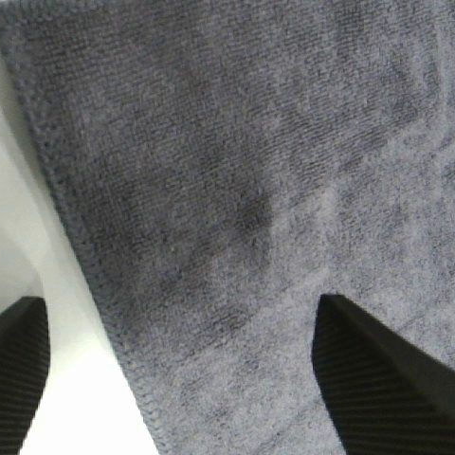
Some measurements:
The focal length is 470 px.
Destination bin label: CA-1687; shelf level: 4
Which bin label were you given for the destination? The destination bin label is CA-1687.
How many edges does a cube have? Twelve edges.
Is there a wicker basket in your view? No, I don't see a wicker basket.
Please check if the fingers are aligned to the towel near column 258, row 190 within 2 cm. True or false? false
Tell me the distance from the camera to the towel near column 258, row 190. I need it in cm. Looks like 14.5 cm.
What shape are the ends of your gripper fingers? Rounded.
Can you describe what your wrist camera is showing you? A grey, fuzzy piece of cloth with a stitched edge lies across a plain white surface and fills most of the view. Two dark, blurry gripper fingers reach in from the lower left and lower right. The cloth has some soft creases and darker patches.
